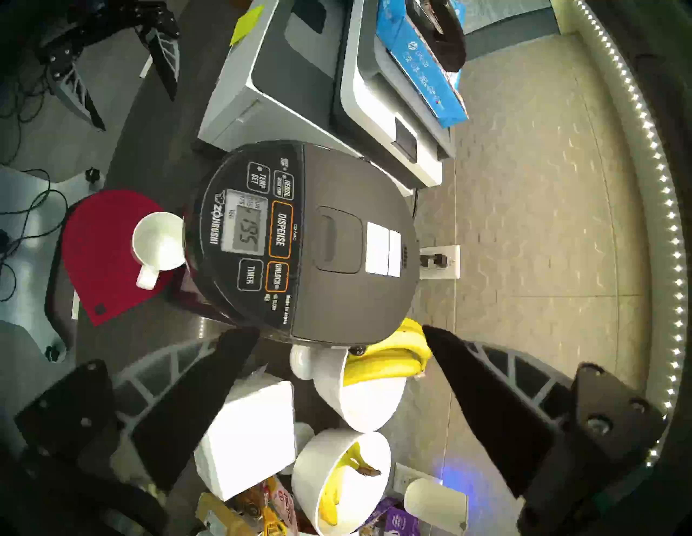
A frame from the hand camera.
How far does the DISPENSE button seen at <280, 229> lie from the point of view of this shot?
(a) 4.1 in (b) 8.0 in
b

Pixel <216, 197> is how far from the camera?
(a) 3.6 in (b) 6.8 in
b

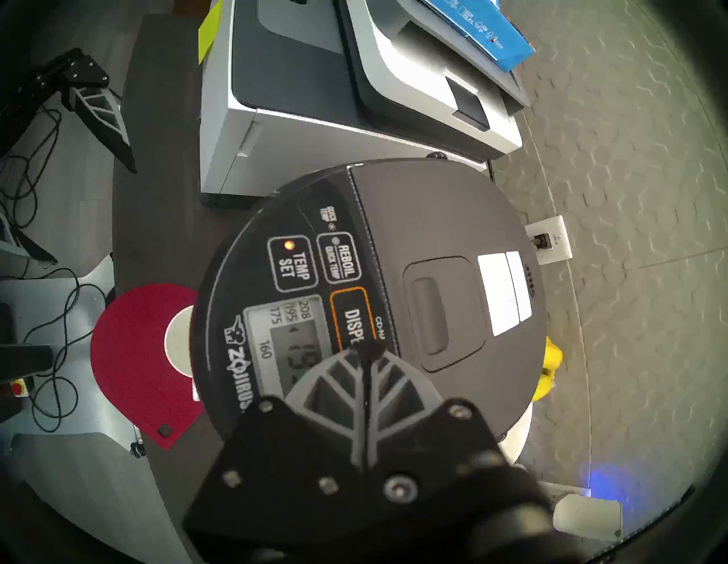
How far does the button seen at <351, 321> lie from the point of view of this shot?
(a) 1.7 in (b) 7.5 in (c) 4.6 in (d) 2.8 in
c

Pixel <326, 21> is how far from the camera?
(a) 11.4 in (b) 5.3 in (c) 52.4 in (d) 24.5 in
a

